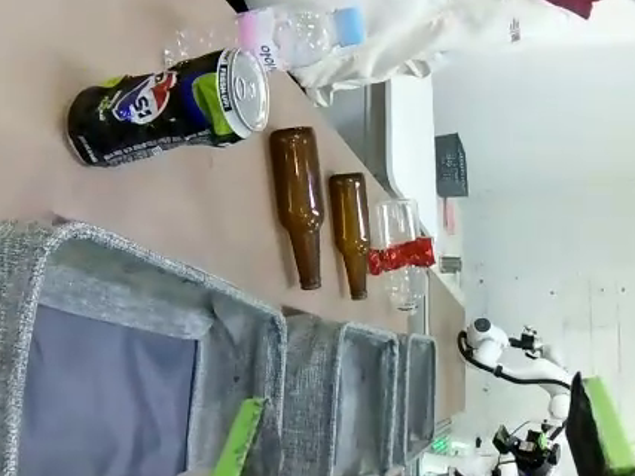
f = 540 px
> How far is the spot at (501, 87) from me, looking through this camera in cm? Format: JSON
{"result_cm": 251}
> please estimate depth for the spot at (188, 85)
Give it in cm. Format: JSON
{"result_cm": 31}
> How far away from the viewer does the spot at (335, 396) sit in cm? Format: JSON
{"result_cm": 50}
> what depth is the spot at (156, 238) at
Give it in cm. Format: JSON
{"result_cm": 43}
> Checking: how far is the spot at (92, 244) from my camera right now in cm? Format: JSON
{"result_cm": 27}
